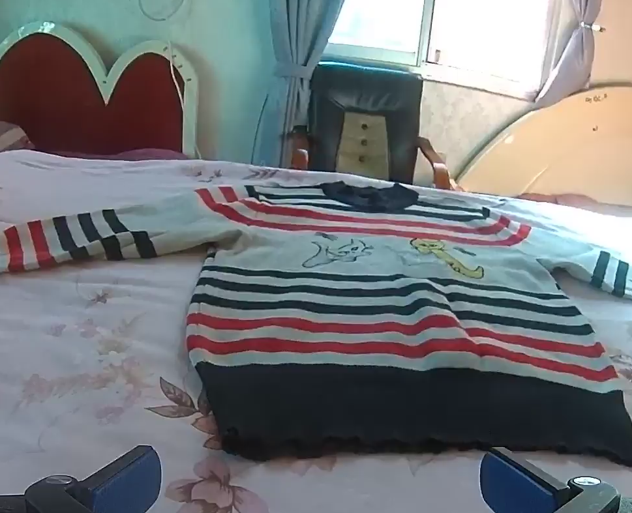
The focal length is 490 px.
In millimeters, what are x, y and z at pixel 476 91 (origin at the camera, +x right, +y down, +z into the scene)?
(693, -747, 1999)

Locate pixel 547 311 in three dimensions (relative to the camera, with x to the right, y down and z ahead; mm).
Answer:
(269, 57, 522)

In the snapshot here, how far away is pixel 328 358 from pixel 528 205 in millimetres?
661

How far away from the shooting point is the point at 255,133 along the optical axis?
1.957 m

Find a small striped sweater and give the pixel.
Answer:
(388,313)

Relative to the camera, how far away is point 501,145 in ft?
6.693

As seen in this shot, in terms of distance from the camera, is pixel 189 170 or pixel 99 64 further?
pixel 99 64

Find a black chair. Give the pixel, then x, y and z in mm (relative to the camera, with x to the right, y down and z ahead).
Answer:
[364,123], at (192, -537, 1911)

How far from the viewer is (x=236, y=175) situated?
830 millimetres

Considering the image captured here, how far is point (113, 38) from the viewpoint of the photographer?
1814 mm

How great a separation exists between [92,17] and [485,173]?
72.87 inches

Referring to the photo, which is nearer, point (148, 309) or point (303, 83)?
point (148, 309)

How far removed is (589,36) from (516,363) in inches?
78.55

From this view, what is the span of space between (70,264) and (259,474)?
1.179 feet

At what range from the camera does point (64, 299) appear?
0.453m

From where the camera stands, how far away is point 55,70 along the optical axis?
1780 millimetres

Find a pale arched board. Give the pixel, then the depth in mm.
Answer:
(608, 143), 1993 mm

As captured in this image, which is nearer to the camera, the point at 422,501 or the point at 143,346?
the point at 422,501

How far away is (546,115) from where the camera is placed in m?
1.962

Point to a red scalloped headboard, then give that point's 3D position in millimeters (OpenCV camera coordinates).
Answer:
[74,90], at (-1012, -740, 1824)

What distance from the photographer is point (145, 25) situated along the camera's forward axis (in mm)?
1804
